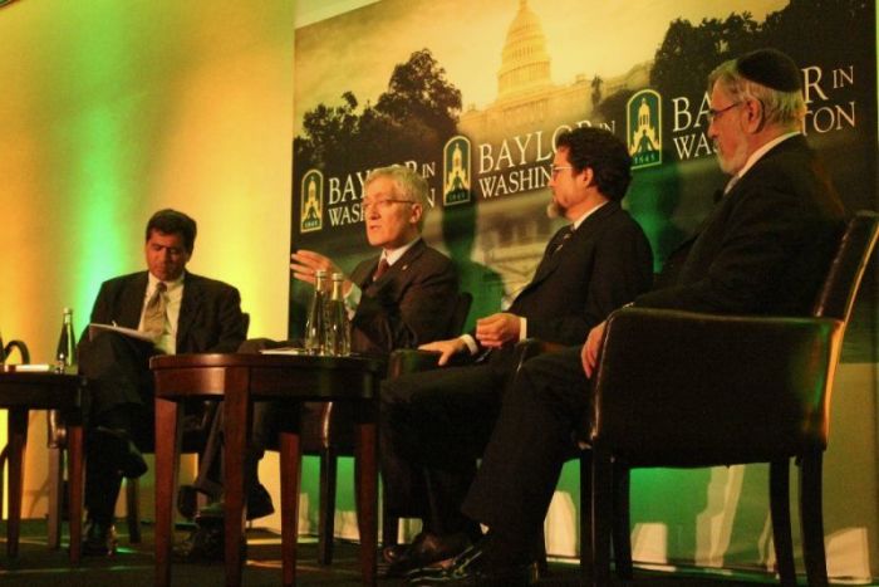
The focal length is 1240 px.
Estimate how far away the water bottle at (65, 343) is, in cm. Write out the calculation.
Edge pixels: (68, 308), (64, 370)
Actual span ≈ 21.3 cm
Apparent span = sqrt((68 - 64)^2 + (370 - 308)^2) = 62 px
Distance from the camera = focal length * actual span / apparent span = 1240 * 21.3 / 62 = 426.0 cm
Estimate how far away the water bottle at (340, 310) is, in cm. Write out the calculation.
Edge pixels: (339, 273), (338, 356)
Actual span ≈ 21.4 cm
Apparent span = sqrt((339 - 338)^2 + (356 - 273)^2) = 83 px
Distance from the camera = focal length * actual span / apparent span = 1240 * 21.4 / 83 = 319.7 cm
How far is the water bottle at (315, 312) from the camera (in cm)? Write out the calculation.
Edge pixels: (320, 270), (313, 354)
Actual span ≈ 21.5 cm
Apparent span = sqrt((320 - 313)^2 + (354 - 270)^2) = 84 px
Distance from the camera = focal length * actual span / apparent span = 1240 * 21.5 / 84 = 317.4 cm
